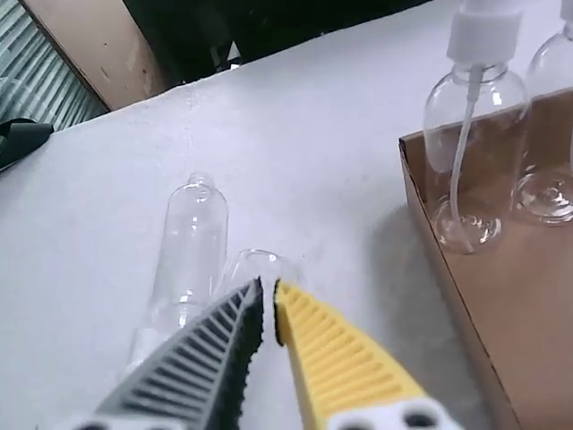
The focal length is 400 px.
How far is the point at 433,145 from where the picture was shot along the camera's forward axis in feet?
0.592

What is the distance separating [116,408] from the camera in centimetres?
7.9

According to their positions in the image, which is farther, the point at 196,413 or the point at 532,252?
the point at 532,252

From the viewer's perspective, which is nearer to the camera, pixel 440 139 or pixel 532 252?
pixel 440 139

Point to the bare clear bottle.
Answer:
[190, 247]

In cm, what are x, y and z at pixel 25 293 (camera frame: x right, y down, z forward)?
(-19.5, 5.7, 30.1)

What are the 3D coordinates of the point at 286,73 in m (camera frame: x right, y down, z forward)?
(-0.002, -0.146, 0.416)

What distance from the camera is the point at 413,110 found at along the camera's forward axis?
0.323 metres

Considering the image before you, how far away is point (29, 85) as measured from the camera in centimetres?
78.3

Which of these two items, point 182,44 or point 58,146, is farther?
point 182,44

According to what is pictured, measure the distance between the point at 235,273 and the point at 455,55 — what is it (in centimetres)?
17.5

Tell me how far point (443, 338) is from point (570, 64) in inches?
5.19

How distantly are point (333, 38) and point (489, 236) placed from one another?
30.3 centimetres

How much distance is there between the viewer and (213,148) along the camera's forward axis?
362 mm

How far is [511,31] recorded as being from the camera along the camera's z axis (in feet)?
0.466

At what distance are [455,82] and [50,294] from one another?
29.3cm

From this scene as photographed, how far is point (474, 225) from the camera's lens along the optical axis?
0.223 m

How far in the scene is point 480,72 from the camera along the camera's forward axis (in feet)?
0.499
